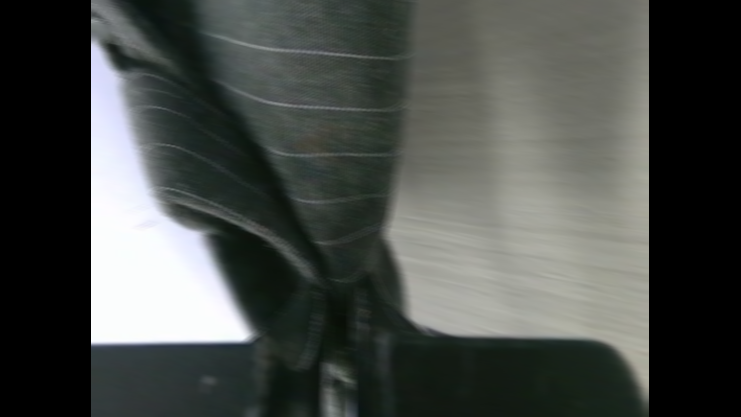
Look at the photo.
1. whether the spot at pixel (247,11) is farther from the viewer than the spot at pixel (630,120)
Nope.
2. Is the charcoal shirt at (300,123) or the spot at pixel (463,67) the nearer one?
The charcoal shirt at (300,123).
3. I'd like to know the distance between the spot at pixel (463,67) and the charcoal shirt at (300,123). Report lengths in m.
0.187 m.
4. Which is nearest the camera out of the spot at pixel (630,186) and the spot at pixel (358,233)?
The spot at pixel (358,233).
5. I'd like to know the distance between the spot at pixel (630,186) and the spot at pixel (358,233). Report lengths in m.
0.195 m.
